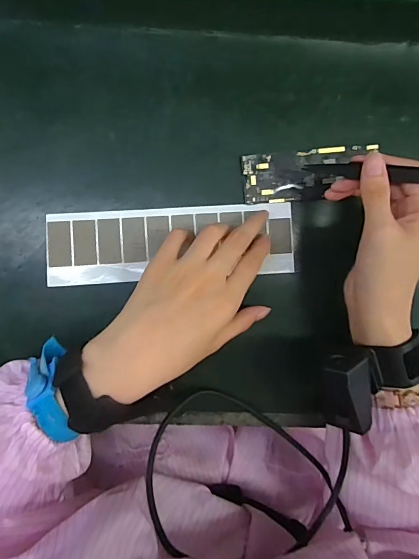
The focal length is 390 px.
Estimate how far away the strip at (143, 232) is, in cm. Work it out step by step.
Edge pixels: (45, 251), (294, 237)
Actual size ≈ 22.3 cm
Apparent size = sqrt((294 - 45)^2 + (251 - 237)^2) = 249 px
Distance = focal length * actual size / apparent size = 390 * 22.3 / 249 = 34.9 cm
